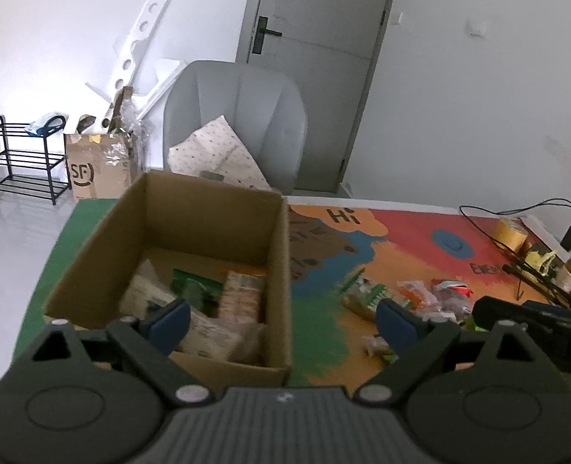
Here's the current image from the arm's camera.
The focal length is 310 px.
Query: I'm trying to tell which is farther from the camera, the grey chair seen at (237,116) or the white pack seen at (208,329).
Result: the grey chair
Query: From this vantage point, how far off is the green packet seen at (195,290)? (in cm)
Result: Roughly 27.7 cm from the viewpoint.
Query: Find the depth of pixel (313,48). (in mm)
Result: Around 1643 mm.
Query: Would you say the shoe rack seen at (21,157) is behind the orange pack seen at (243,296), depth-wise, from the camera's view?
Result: yes
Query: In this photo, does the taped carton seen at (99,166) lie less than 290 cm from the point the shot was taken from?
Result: yes
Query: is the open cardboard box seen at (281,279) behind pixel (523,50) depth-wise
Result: no
